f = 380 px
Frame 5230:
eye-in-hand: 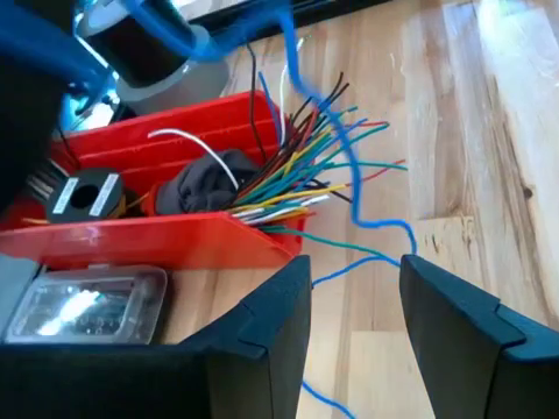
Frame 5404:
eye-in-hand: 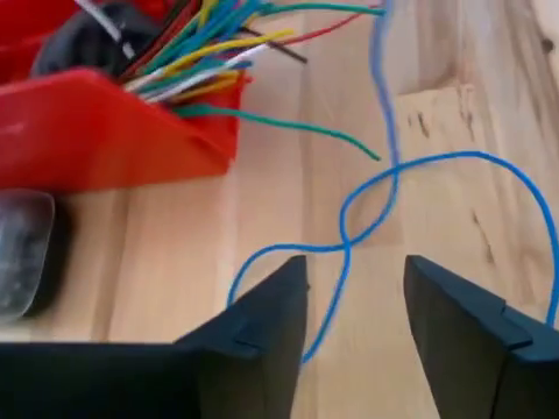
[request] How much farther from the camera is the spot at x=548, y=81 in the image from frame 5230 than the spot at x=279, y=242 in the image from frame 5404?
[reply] 9.2 centimeters.
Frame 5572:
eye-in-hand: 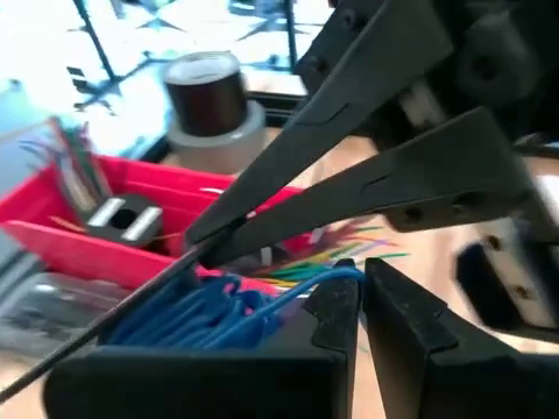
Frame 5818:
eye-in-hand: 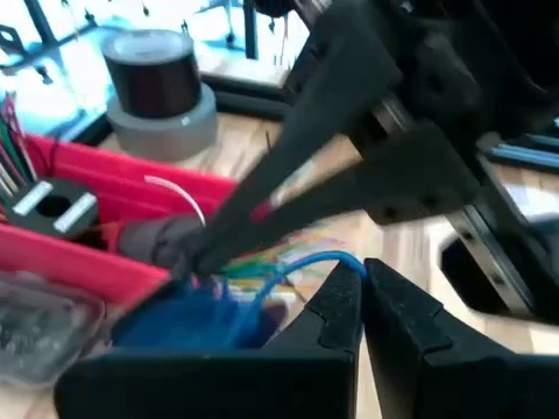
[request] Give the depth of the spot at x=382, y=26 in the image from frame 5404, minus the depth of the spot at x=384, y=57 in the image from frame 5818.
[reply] 12.0 centimeters.
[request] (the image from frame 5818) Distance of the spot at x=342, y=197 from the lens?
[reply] 11.1 centimeters.
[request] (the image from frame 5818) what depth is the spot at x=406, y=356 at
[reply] 5.8 centimeters.
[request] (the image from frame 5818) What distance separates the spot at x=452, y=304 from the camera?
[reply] 35.4 centimeters.
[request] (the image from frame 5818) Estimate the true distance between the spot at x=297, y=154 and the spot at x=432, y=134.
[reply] 3.9 centimeters.
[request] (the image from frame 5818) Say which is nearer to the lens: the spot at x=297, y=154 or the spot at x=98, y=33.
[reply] The spot at x=297, y=154.
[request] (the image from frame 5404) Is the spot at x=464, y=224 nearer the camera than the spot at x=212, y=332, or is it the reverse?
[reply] The spot at x=212, y=332.
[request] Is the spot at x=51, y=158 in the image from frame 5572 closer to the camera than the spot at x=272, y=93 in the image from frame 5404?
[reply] No.
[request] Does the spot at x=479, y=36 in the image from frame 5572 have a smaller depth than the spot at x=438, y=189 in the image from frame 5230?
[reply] Yes.
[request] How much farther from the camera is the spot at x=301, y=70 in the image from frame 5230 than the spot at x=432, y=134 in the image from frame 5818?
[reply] 34.0 centimeters.
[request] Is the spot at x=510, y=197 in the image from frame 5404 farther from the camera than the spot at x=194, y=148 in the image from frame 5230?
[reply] No.
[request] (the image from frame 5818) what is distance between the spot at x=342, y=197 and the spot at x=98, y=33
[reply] 315.0 centimeters.
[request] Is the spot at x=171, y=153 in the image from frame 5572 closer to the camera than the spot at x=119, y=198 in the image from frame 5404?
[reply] No.
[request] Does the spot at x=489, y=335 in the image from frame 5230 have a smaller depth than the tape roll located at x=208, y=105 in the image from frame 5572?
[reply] Yes.
